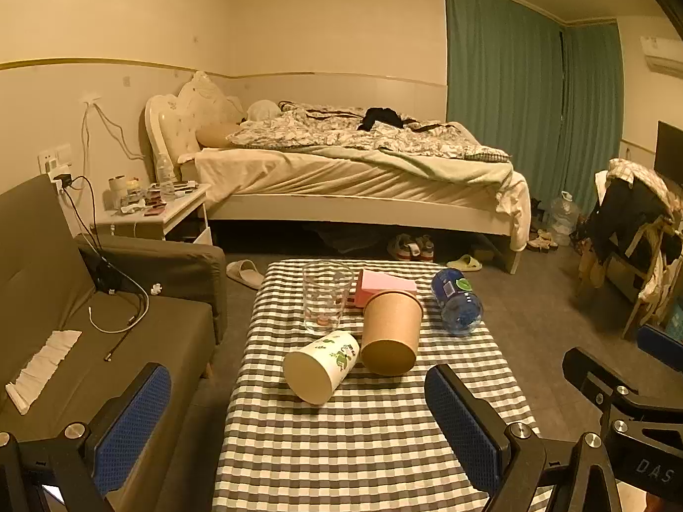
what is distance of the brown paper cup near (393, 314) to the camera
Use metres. Around 0.377 metres
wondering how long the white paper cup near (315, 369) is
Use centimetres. Around 9.3 centimetres
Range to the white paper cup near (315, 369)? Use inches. Around 12.9 inches
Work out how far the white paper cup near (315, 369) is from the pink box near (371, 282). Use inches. Around 7.8 inches
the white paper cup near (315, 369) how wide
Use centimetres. Around 5.9 centimetres
